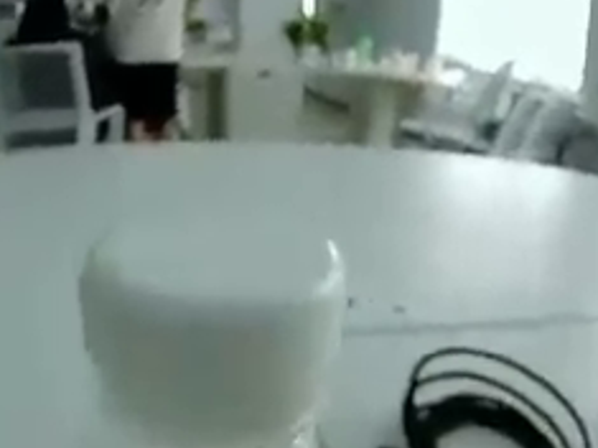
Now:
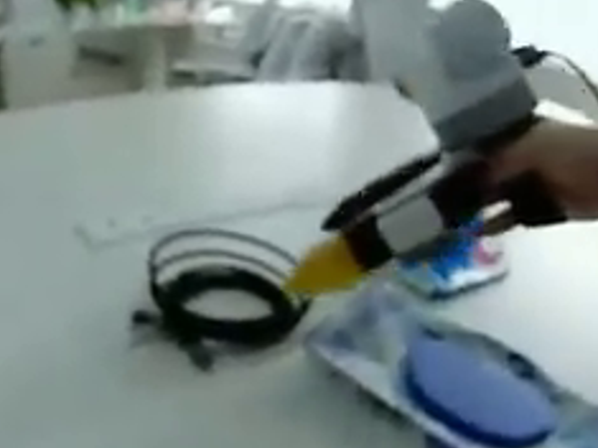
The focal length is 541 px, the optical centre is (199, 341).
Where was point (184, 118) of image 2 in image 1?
[428, 185]
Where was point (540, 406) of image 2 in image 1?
out of view
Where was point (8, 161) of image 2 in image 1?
[232, 198]
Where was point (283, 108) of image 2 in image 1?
[529, 191]
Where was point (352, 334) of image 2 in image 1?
out of view
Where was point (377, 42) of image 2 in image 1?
out of view
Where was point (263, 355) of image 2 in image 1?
out of view
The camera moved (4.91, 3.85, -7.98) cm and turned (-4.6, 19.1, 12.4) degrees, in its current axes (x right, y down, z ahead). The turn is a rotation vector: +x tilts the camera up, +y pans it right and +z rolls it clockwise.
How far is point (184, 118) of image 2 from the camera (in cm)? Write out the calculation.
In image 1: (428, 185)
Lens distortion: too large to triangulate
Depth by eye ≈ 81.9 cm
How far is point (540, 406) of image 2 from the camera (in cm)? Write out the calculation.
In image 1: out of view, so can't triangulate
Depth by eye ≈ 29.0 cm
